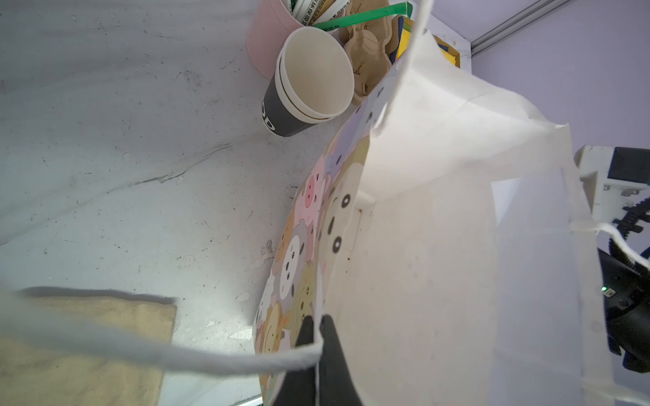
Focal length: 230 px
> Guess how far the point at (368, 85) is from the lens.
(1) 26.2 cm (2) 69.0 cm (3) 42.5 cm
(3) 42.5 cm
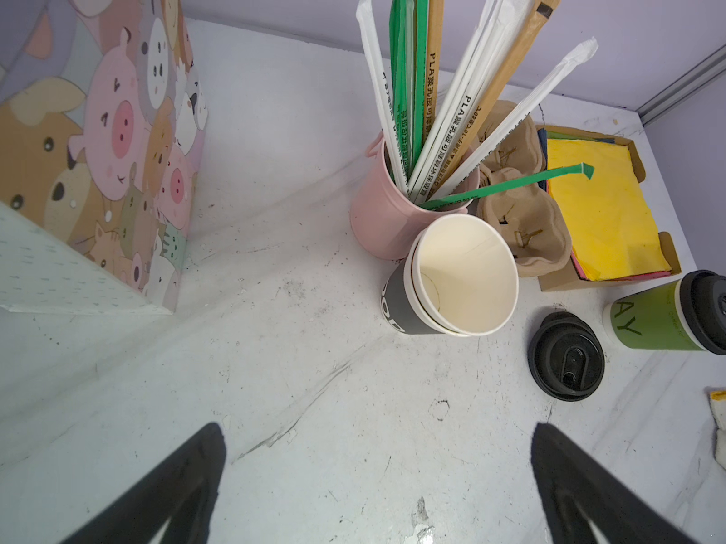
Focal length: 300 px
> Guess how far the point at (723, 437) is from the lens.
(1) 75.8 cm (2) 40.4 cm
(2) 40.4 cm
